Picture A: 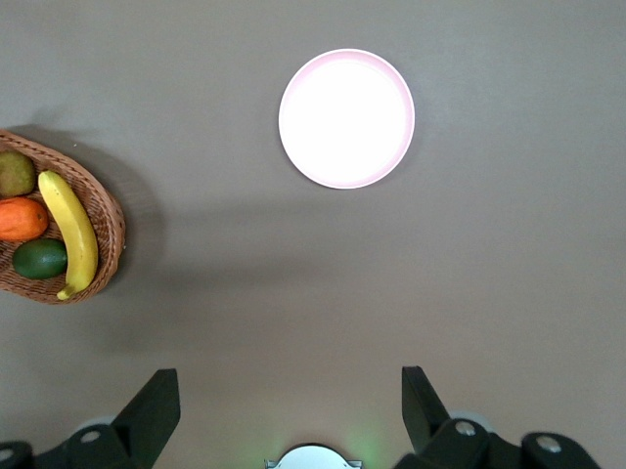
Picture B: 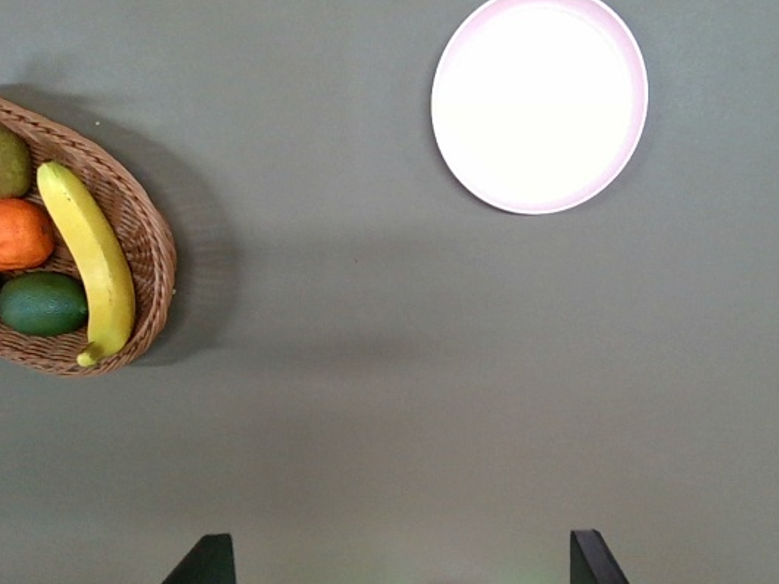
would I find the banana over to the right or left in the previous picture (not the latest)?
left
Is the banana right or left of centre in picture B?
left
